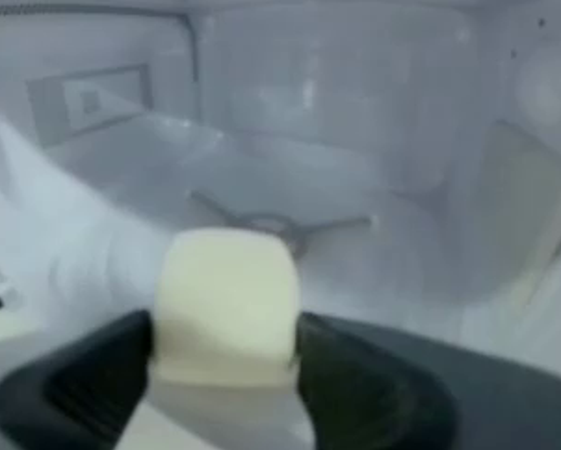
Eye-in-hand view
### Locate a turntable hub and estimate the distance from the camera (mm).
column 279, row 214, 241 mm

